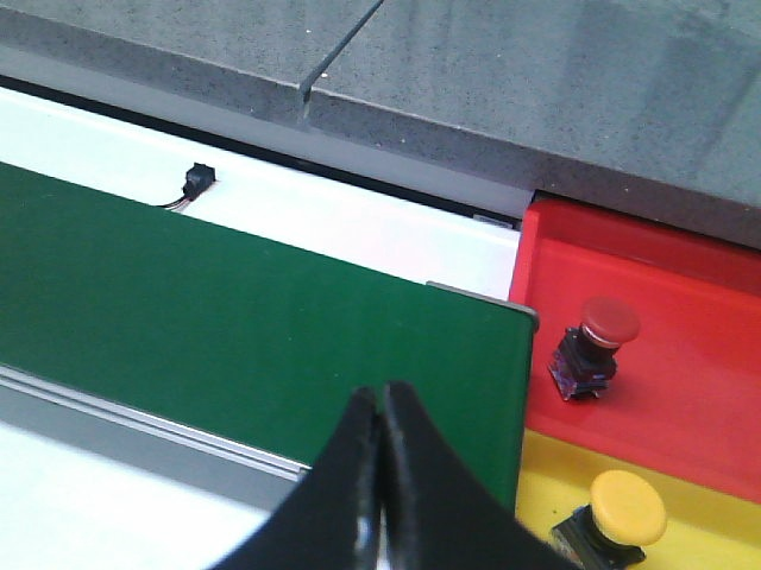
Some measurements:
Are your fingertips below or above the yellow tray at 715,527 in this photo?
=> above
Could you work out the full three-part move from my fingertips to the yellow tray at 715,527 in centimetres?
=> right by 20.7, down by 20.8 and forward by 19.2
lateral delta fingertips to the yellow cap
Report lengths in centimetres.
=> right by 12.1
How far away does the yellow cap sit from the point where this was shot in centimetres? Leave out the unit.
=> 29.6
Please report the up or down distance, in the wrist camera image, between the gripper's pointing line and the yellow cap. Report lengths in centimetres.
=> down by 14.4
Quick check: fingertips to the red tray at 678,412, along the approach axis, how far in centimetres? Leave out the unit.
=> 27.1
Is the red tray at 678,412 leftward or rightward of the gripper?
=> right
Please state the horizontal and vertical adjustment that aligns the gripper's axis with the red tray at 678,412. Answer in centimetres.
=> right by 21.5 and down by 17.7
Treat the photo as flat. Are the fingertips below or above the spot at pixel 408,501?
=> above
